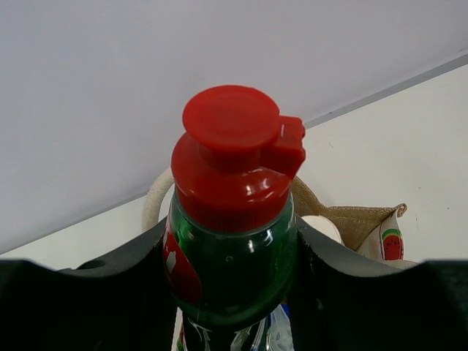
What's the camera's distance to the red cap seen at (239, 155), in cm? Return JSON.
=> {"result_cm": 7}
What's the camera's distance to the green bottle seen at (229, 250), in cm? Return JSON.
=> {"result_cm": 8}
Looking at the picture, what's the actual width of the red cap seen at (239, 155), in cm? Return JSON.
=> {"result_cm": 4}
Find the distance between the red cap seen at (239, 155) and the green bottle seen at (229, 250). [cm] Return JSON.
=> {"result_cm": 3}
